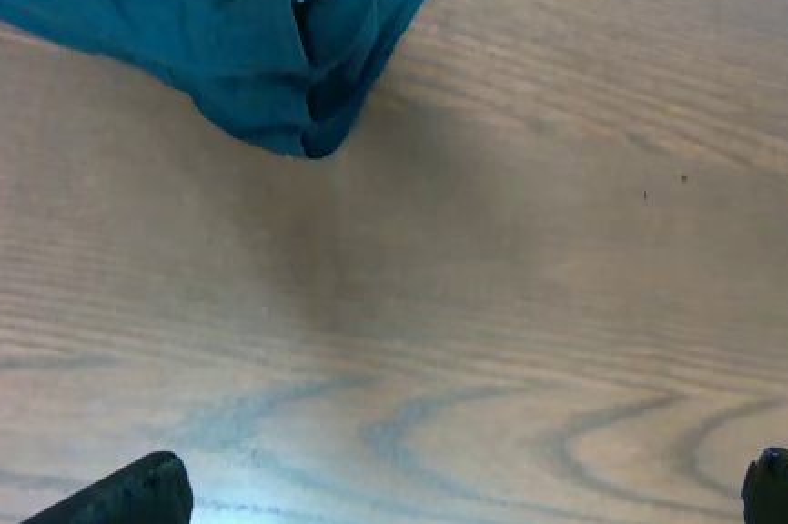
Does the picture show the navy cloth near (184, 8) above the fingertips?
Yes.

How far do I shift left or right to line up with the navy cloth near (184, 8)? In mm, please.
149mm to the left.

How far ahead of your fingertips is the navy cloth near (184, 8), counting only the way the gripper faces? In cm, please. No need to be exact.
About 26cm along the axis.

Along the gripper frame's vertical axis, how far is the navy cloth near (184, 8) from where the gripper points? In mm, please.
It's 61mm up.

